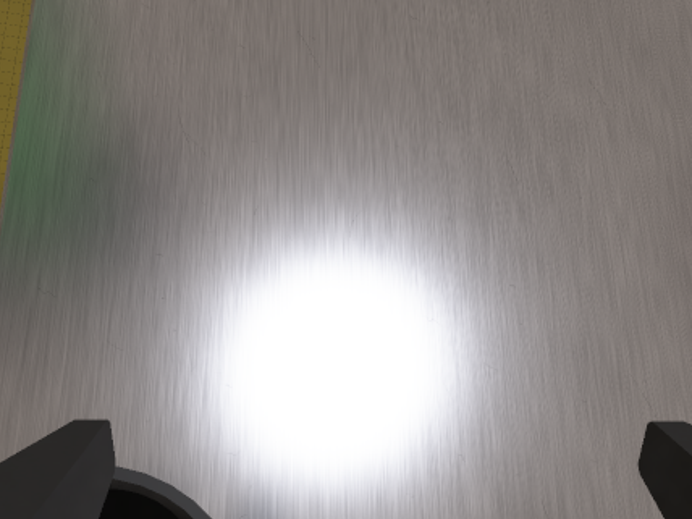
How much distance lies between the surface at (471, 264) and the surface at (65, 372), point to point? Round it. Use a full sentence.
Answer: Measured in 3D, the distance from the surface at (471, 264) to the surface at (65, 372) is 0.18m.
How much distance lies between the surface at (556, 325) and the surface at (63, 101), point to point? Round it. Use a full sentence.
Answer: Measured in 3D, the distance from the surface at (556, 325) to the surface at (63, 101) is 0.24m.
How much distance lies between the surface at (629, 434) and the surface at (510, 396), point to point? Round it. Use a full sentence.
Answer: Measured in 3D, the distance from the surface at (629, 434) to the surface at (510, 396) is 0.06m.
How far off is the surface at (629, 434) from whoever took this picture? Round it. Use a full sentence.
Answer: The estimated depth of the surface at (629, 434) from the camera is 0.31m.
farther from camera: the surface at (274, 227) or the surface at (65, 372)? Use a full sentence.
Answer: Of the surface at (274, 227) and the surface at (65, 372), the one sitting further away is the surface at (274, 227).
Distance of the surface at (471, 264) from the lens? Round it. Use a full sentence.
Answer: The distance from the camera to the surface at (471, 264) comes out to 0.32m.
